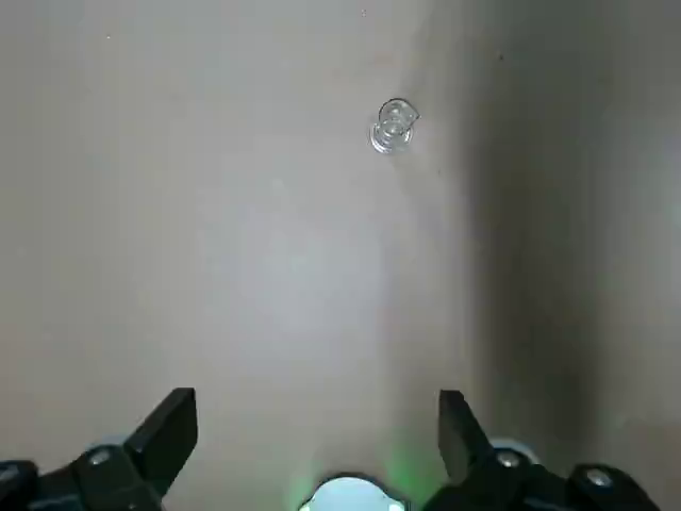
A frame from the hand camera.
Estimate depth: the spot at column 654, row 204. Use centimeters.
56.5 cm

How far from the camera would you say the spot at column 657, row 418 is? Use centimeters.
64.6 cm

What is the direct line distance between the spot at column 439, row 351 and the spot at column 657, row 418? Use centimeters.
35.8 cm

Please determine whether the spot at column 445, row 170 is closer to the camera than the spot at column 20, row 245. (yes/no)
yes

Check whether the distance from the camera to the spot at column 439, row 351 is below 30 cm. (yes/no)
no

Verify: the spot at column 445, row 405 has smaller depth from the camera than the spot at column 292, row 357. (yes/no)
yes

